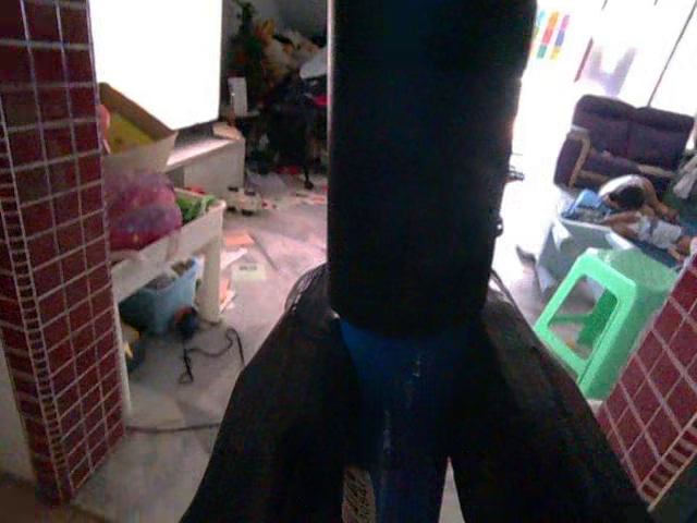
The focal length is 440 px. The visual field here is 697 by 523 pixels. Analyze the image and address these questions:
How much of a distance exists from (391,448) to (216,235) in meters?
1.23

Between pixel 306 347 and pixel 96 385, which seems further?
pixel 96 385

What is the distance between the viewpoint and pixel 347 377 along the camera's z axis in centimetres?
6.7

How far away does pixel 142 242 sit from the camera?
3.141ft

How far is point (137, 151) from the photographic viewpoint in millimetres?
1046

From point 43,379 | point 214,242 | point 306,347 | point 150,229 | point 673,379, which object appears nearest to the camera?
point 306,347

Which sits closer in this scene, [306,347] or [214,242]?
[306,347]

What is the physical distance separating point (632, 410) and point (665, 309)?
0.492ft

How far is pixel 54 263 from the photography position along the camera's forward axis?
0.67 metres

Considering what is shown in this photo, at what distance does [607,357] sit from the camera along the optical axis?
4.065ft

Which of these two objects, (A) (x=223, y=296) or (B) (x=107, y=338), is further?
(A) (x=223, y=296)

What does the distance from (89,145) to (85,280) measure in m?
0.23

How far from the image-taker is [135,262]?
92.8 cm

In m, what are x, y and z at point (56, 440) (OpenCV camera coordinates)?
(-0.517, 0.323, 0.785)

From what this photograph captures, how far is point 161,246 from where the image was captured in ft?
3.27

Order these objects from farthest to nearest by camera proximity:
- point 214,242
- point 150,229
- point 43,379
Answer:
point 214,242, point 150,229, point 43,379

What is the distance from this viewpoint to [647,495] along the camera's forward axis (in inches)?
22.04

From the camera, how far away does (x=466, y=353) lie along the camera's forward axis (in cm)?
6.9

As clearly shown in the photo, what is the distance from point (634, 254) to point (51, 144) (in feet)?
5.00

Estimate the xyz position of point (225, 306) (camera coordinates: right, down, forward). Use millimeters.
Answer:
(-404, 161, 1465)

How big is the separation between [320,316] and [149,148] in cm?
115.3

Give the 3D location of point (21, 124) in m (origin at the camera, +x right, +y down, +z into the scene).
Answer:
(-0.414, -0.170, 0.561)

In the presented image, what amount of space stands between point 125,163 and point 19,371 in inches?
19.97
